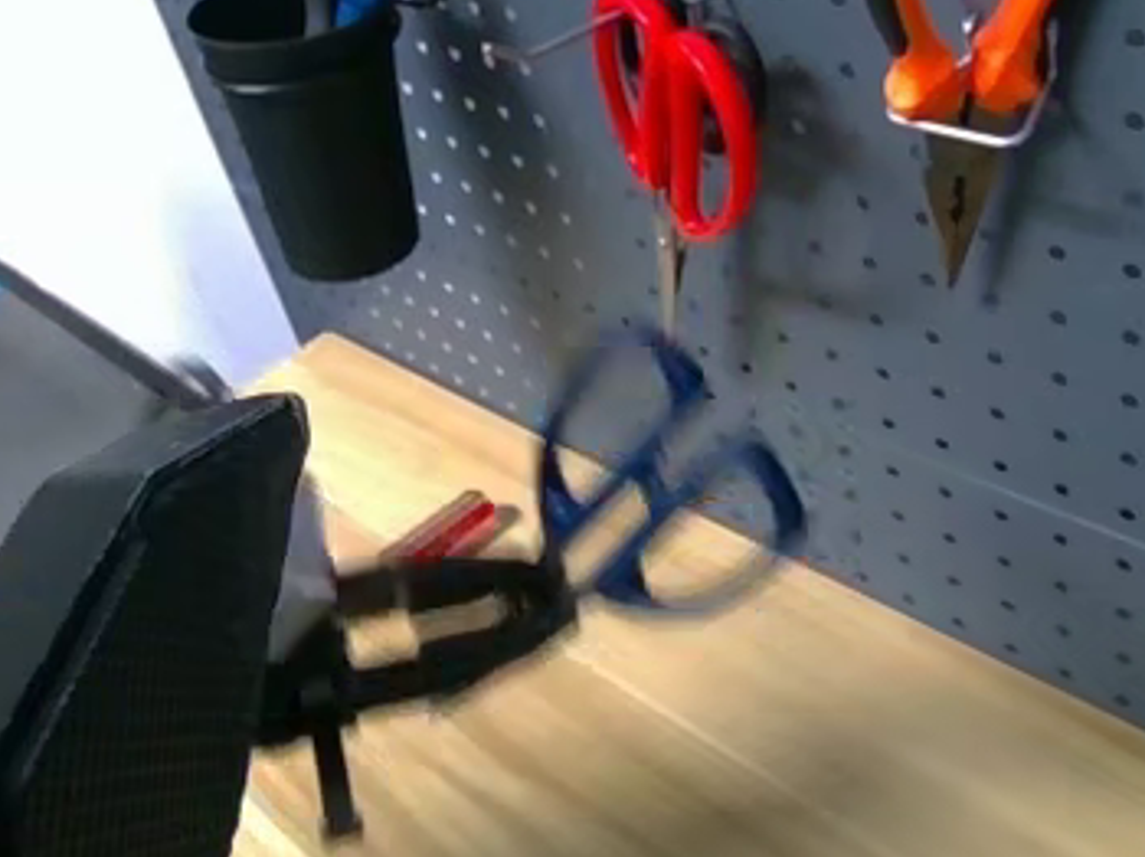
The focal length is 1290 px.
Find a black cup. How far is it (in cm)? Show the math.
Location: (312, 99)
Edge pixels: (247, 151), (398, 88)
Size in pixels = sqrt((398 - 247)**2 + (151 - 88)**2) = 164 px
Actual size ~ 6.8 cm
Depth = focal length * actual size / size in pixels = 1290 * 6.8 / 164 = 53.5 cm
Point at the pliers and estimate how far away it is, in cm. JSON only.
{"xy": [937, 93], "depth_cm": 34.3}
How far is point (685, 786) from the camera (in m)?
0.518
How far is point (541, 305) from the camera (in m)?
0.626
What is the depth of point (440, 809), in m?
0.538
